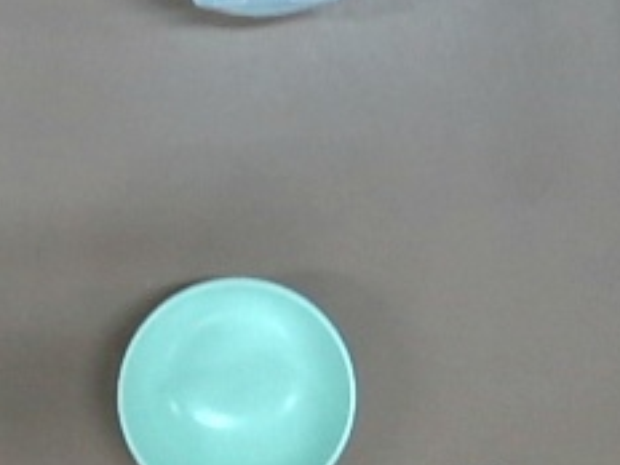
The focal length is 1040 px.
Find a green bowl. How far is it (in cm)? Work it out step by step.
Location: (239, 372)
Endpoints: (118, 396), (354, 396)
Size in the image = 354 - 118 = 236 px
Actual size ≈ 13.8 cm
Depth = focal length × actual size / size in the image = 1040 × 13.8 / 236 = 60.8 cm
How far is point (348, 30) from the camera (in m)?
0.631
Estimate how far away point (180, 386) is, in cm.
63.0
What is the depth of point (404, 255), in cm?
63.6
